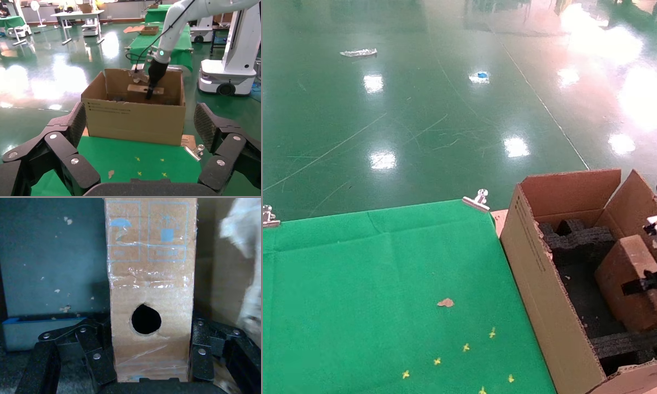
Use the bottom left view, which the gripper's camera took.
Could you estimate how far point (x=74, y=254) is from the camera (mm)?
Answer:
225 mm
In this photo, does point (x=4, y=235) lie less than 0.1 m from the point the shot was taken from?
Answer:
no
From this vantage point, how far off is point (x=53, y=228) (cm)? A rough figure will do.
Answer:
22 cm
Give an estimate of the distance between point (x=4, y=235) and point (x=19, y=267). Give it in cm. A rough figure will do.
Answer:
4 cm
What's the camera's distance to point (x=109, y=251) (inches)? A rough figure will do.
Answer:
4 in
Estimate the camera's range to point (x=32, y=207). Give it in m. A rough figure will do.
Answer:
0.21 m
